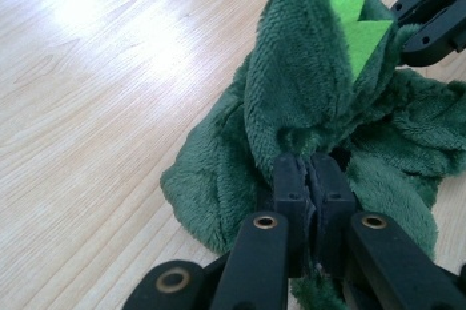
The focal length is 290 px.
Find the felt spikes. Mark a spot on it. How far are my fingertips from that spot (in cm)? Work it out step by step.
Where the fingertips would meet: pixel (297, 176), depth ≈ 11.2 cm
Felt spikes: pixel (362, 32), depth ≈ 11.0 cm
Ahead = object depth − fingertip depth = 11.0 − 11.2 = -0.2 cm
Right of the fingertips ≈ 2.5 cm
Down from the fingertips ≈ -5.5 cm
Total distance = √(ahead² + right² + down²) = √((-0.2)² + 2.5² + (-5.5)²) = 6.0 cm
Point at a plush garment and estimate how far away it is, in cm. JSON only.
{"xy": [309, 80], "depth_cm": 9.5}
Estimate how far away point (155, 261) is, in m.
0.15
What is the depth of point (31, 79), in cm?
22.3
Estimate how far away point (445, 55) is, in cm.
12.7
